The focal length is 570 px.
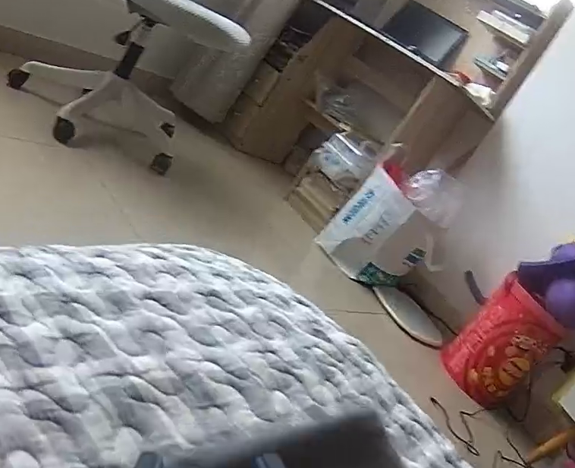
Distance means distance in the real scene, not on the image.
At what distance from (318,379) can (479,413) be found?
4.708ft

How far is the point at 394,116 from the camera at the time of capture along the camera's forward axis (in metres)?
2.106

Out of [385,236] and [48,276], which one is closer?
[48,276]

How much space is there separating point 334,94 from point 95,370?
216.5cm

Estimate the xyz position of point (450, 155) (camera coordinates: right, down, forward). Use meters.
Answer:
(0.583, -0.291, 1.959)

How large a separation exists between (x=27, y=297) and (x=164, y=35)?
2.115 metres

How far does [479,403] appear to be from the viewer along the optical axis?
1584 mm

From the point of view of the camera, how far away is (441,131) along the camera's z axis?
6.244 feet

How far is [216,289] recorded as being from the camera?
29.1cm

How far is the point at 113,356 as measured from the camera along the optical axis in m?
0.200

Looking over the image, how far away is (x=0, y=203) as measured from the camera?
97.2 centimetres

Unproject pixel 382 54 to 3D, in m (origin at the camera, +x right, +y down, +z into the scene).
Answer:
(0.388, -0.718, 2.166)

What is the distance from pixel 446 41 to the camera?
2.130m

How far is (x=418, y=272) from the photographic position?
191.7cm

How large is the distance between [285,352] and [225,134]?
6.788 feet

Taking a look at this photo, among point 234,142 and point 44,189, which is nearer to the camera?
point 44,189

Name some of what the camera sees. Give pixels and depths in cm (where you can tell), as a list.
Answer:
- garment (306,462)
- wooden desk (405,74): 207.4 cm

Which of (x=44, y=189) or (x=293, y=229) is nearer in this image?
(x=44, y=189)
